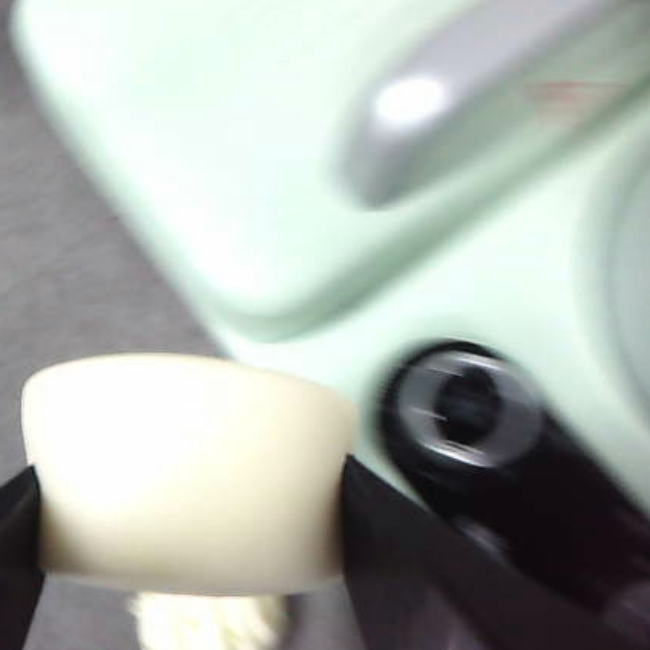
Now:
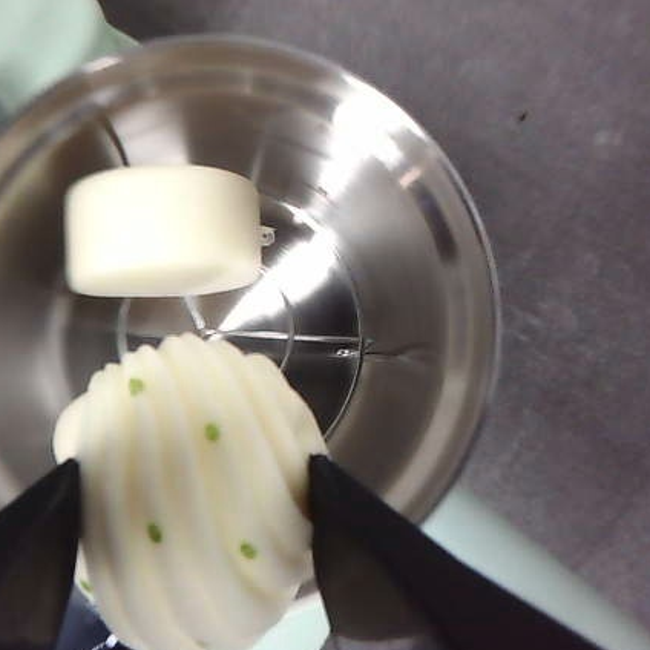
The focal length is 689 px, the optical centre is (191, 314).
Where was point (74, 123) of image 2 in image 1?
out of view
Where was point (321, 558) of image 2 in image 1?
on the gripper
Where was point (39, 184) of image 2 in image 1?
out of view
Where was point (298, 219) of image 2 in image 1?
out of view
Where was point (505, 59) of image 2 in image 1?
out of view
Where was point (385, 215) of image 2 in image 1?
out of view
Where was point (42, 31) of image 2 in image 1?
out of view
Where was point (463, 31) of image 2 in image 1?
out of view
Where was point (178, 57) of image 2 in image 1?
out of view
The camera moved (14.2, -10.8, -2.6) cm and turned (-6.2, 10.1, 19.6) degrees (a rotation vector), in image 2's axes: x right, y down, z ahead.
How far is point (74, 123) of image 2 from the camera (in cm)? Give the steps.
Match in image 1: out of view, so can't triangulate
Depth ≈ 19.7 cm
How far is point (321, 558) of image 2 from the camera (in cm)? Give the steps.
Match in image 1: it moves with the camera, so can't triangulate
Depth ≈ 10.9 cm
